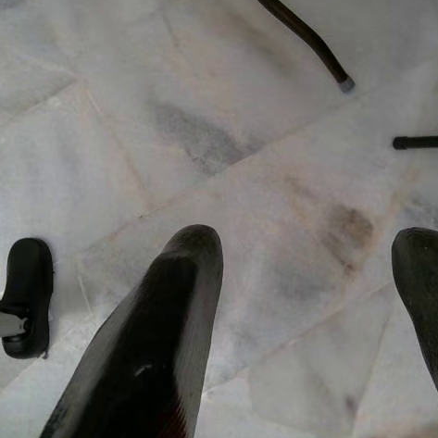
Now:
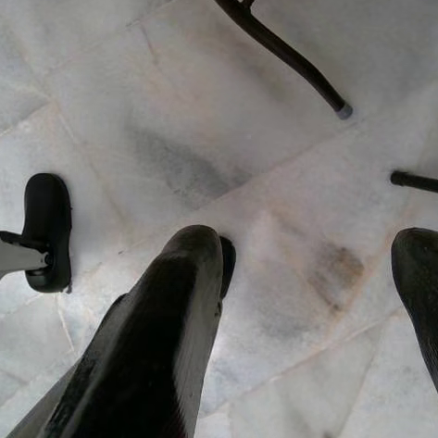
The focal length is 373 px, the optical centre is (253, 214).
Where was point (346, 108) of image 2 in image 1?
[349, 81]
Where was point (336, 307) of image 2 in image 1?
[350, 267]
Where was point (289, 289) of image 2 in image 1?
[304, 250]
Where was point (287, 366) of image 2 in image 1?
[305, 327]
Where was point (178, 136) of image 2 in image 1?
[196, 109]
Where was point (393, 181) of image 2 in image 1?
[395, 147]
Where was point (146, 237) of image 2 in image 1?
[166, 202]
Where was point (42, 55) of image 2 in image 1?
[73, 39]
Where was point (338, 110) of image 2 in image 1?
[341, 82]
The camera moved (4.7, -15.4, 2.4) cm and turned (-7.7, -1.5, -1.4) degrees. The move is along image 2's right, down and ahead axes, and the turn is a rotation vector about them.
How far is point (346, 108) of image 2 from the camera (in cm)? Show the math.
Same point in image 1: (349, 81)
Lens distortion: small
Corrected for the turn = (349, 81) rotated by (7.7, 1.5, 1.4) degrees = (370, 23)
Shift in y = 23 - 108 = -85 px
Pixels from centre = 23 - 214 = -191 px
Depth = (focal length × move down - pixels from centre × move ahead) / shift = (373 × (-15.4) - (-191) × 2.4) / (-85) = (-5744.2 - (-458.4)) / (-85) = -5285.8 / (-85) = 62.2 cm
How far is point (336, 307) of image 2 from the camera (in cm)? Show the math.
Same point in image 1: (350, 267)
Lens distortion: small
Corrected for the turn = (350, 267) rotated by (7.7, 1.5, 1.4) degrees = (359, 219)
Shift in y = 219 - 307 = -88 px
Pixels from centre = 219 - 214 = 5 px
Depth = (focal length × move down - pixels from centre × move ahead) / shift = (373 × (-15.4) - 5 × 2.4) / (-88) = (-5744.2 - 12) / (-88) = -5756.2 / (-88) = 65.4 cm
